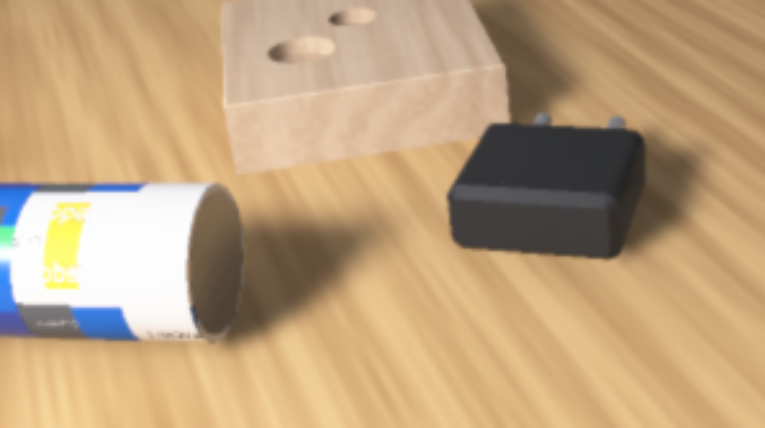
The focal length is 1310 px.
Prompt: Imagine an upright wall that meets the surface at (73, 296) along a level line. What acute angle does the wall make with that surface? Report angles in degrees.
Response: Approx. 6°.

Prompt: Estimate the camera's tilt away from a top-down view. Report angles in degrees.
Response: Approx. 61°.

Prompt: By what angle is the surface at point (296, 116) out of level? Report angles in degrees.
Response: Approx. 90°.

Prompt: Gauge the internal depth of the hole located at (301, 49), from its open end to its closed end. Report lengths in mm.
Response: Approx. 5 mm.

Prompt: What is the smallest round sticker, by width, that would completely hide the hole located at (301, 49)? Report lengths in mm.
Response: Approx. 19 mm.

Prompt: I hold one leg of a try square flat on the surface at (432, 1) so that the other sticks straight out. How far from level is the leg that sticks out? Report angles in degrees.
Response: Approx. 90°.

